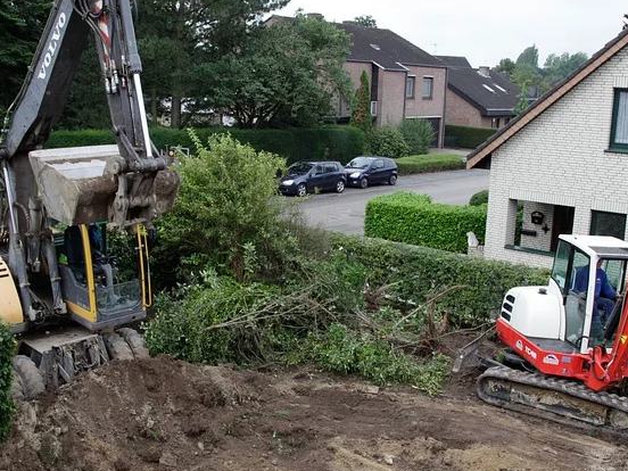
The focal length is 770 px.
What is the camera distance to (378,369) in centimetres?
1256

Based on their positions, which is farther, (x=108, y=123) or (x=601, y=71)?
(x=108, y=123)

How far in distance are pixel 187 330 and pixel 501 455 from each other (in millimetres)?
5505

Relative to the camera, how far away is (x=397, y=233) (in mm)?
23624

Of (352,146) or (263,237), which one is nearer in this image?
(263,237)

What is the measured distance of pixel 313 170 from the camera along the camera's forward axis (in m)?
35.8

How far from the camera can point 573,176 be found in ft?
60.6

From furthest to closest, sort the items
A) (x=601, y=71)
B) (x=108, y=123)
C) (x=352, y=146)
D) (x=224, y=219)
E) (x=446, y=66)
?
1. (x=446, y=66)
2. (x=352, y=146)
3. (x=108, y=123)
4. (x=601, y=71)
5. (x=224, y=219)

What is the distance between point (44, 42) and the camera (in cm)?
1114

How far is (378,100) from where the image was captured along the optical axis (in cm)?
5217

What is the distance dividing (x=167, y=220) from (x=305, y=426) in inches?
242

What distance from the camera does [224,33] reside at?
3603cm

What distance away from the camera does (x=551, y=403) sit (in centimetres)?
1140

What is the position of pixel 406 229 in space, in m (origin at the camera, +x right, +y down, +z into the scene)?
(2.82, -0.19, 23.41)

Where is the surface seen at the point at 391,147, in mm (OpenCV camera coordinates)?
(5004, -5652, 49560)

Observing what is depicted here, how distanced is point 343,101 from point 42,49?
3992cm

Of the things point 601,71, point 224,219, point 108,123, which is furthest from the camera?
point 108,123

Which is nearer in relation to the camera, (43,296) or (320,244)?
(43,296)

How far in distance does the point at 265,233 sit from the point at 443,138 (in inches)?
1832

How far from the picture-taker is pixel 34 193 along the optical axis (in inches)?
466

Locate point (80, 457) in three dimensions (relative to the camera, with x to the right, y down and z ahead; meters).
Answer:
(-2.89, 2.74, 9.37)

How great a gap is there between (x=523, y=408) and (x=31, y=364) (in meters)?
7.36

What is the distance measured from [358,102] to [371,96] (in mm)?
3014
